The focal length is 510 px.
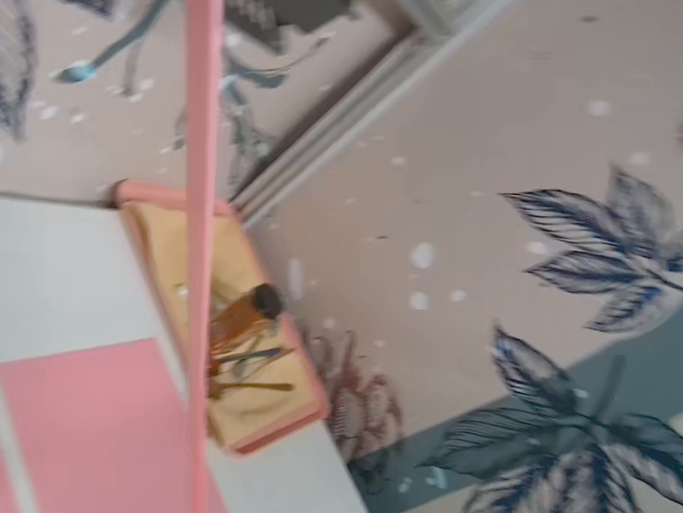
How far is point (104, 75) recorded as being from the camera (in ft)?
1.621

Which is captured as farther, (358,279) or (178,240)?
(358,279)

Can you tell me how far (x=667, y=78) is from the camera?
69.1cm

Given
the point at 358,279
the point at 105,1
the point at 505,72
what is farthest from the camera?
the point at 358,279

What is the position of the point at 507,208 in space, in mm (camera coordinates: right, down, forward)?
(197, -55, 750)

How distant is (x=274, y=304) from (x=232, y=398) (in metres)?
0.122

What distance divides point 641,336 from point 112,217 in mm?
634

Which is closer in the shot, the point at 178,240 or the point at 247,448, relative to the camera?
the point at 247,448

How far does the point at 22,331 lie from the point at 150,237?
23.2 centimetres

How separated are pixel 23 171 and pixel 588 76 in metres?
0.668

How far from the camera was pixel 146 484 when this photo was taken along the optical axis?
0.453 m

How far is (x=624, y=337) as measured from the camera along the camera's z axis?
703mm

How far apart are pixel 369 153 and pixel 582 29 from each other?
274mm

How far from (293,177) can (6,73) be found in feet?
1.644

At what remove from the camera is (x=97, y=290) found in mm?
530

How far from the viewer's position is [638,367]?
2.287 ft

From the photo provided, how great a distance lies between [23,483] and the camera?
351mm

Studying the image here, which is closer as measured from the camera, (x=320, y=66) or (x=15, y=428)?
(x=15, y=428)

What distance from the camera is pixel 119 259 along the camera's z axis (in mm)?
587

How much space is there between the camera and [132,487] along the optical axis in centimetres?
43.9

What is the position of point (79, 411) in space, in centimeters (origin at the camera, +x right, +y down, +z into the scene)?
(-24.3, 13.7, 42.9)

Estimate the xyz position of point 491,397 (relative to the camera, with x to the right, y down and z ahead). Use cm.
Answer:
(18.4, 17.6, 75.4)

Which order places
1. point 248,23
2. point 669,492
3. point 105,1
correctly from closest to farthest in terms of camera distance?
1. point 248,23
2. point 105,1
3. point 669,492
